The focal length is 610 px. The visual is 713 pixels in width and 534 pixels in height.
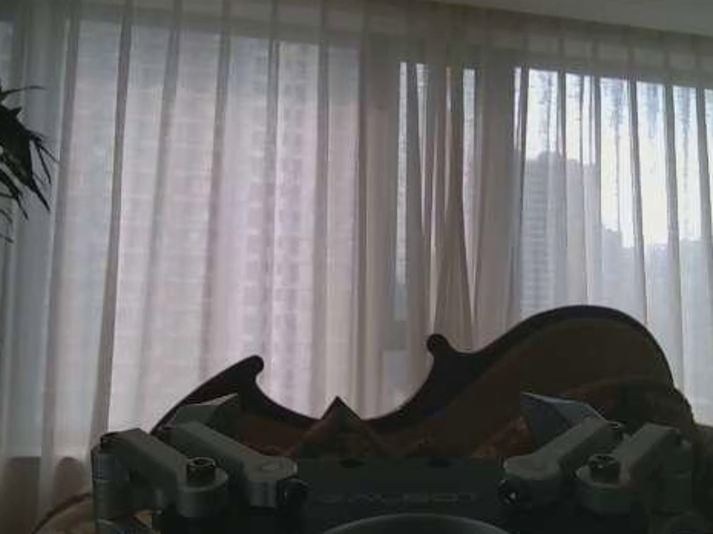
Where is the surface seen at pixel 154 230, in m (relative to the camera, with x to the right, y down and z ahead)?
(-0.767, -0.137, 2.267)

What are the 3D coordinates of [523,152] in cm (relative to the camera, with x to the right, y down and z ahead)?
(72.0, -49.5, 260.8)

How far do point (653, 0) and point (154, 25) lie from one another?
6.298 ft

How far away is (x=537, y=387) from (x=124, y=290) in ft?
4.892

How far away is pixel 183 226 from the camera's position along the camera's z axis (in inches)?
90.11

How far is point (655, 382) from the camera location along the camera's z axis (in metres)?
1.683

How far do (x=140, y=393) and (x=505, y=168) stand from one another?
1.729 meters

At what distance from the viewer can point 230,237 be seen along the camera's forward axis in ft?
7.611

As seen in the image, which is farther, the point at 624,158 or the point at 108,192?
the point at 624,158

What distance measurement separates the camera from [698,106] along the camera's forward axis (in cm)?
277.5

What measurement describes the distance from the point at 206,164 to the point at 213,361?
2.474 ft

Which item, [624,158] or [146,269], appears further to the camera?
[624,158]

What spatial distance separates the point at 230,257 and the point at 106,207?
0.495 metres

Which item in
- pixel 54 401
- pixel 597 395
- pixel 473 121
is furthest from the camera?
pixel 473 121

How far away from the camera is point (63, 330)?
218.0 cm

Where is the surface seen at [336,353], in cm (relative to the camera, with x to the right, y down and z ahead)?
(-8.0, 33.8, 236.0)

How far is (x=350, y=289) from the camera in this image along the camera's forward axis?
2392mm

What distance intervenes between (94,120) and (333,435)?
1.564m

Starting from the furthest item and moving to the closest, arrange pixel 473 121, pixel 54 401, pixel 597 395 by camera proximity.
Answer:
pixel 473 121 → pixel 54 401 → pixel 597 395

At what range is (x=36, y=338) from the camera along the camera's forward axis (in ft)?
7.095

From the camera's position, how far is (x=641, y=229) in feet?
8.738

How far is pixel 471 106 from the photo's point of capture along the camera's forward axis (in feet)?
8.454
